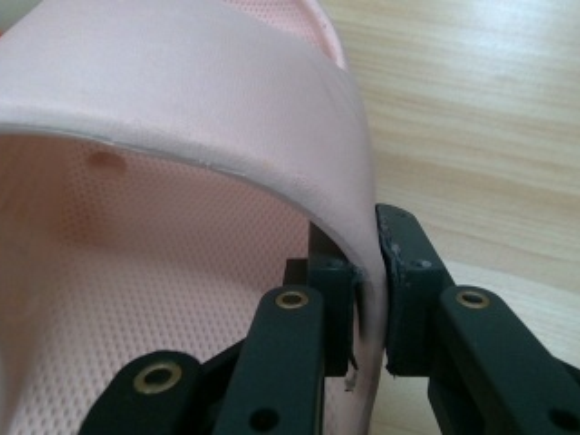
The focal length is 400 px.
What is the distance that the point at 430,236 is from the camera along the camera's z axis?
18.0 cm

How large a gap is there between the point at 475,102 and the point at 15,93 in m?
0.199

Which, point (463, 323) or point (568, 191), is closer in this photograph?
point (463, 323)

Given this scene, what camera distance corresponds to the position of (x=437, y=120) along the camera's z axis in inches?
7.93

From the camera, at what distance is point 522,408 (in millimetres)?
45

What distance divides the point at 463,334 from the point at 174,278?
12.9 cm

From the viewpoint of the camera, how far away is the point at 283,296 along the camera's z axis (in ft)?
0.244

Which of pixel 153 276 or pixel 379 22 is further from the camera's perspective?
pixel 379 22

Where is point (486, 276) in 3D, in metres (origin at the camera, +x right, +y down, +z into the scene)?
(0.088, 0.026, 0.169)

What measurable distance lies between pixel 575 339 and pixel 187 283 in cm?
16.2

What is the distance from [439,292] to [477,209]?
0.124 metres

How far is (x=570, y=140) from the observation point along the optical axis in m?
0.184

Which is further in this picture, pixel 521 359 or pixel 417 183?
pixel 417 183

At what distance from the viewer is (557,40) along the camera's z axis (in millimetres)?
206

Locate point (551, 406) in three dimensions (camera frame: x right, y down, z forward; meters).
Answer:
(0.032, 0.023, 0.045)

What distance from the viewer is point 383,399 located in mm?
159

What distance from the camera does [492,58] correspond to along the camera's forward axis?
0.685ft

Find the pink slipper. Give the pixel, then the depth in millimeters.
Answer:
(171, 136), 68 millimeters
